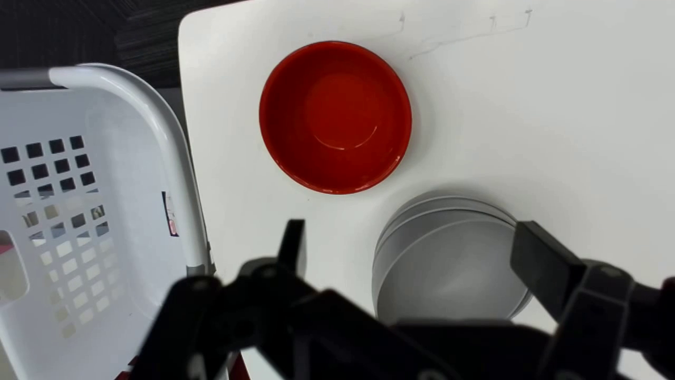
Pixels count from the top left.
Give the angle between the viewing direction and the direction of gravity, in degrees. 26
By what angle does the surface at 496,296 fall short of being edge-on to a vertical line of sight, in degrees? 21
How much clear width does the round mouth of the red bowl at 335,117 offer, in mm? 151
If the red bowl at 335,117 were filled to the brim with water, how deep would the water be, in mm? 52
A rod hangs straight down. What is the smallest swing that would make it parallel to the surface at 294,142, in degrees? 29
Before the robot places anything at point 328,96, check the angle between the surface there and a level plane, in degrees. 2
